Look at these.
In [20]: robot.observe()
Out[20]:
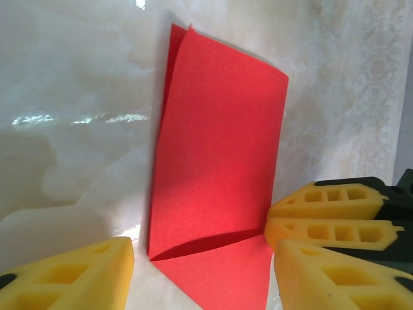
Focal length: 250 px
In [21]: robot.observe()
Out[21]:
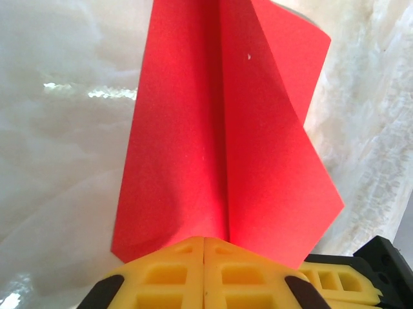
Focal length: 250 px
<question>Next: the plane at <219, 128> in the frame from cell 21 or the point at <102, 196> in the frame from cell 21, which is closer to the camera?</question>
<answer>The point at <102, 196> in the frame from cell 21</answer>
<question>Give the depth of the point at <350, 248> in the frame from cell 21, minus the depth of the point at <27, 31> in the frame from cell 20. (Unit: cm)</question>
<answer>21.5 cm</answer>
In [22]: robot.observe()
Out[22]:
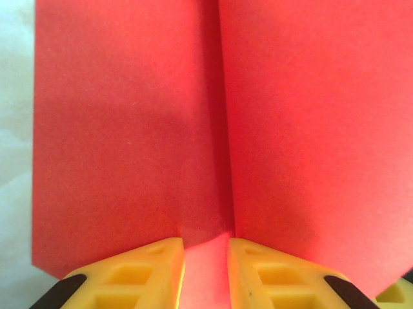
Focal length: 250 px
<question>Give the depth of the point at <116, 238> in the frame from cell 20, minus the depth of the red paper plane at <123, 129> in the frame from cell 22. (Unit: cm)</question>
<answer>2.1 cm</answer>
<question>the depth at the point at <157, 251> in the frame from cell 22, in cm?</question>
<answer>7.8 cm</answer>
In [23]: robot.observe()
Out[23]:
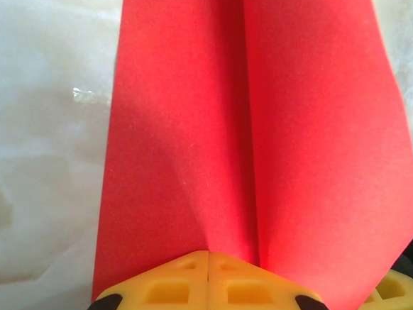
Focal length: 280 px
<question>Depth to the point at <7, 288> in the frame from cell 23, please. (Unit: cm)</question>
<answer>6.0 cm</answer>
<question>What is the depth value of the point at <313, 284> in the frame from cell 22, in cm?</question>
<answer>6.0 cm</answer>
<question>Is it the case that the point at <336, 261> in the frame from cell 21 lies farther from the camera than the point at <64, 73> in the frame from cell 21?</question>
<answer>Yes</answer>
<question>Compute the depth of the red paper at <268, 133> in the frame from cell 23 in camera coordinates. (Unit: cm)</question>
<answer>9.1 cm</answer>
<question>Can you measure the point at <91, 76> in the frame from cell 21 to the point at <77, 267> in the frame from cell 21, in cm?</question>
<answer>5.7 cm</answer>
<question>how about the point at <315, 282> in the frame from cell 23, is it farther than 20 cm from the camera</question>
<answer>No</answer>
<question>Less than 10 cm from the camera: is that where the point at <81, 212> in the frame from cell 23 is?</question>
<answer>Yes</answer>
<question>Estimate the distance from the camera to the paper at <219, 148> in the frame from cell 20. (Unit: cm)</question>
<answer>13.2 cm</answer>
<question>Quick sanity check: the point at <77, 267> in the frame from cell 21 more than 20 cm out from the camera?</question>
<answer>No</answer>
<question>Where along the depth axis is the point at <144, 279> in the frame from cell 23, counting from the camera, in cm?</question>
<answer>7.0 cm</answer>
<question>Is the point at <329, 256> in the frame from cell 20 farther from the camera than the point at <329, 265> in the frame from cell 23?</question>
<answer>No</answer>
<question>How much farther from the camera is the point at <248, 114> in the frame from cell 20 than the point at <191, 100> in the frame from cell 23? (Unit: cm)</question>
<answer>6.6 cm</answer>
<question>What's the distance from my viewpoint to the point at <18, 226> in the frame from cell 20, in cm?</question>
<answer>7.6 cm</answer>
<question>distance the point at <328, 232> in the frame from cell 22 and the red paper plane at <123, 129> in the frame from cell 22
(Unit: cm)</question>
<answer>6.3 cm</answer>
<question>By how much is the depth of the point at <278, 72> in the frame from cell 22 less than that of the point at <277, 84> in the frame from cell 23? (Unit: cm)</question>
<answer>2.3 cm</answer>
